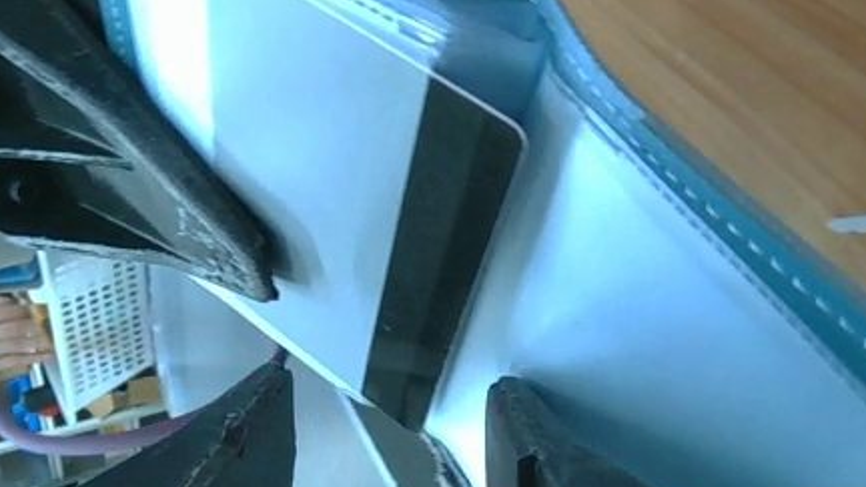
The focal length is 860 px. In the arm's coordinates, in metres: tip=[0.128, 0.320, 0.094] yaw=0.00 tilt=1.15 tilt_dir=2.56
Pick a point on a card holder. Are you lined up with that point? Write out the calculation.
Card holder: at (704, 349)
Where the gripper would land if it went straight down: (436, 372)
Offset right in the picture ≈ 0.051 m
Offset up in the picture ≈ 0.022 m
Picture right, in the arm's axes = (cos(yaw), sin(yaw)) = (cos(0.00), sin(0.00)) = (1.000, 0.000)
Picture up, in the arm's axes = (-sin(yaw), cos(yaw)) = (0.000, 1.000)
Move = offset right × picture right + offset up × picture up = 0.051 × (1.000, 0.000) + 0.022 × (0.000, 1.000) = (0.051, 0.022) m
Target = tip + move = (0.128, 0.320) + (0.051, 0.022) = (0.179, 0.342) m
Length of the move = √(0.051² + 0.022²) = 0.056 m
Lined up (within 0.02 m)? 0.056 ≥ 0.02, so no
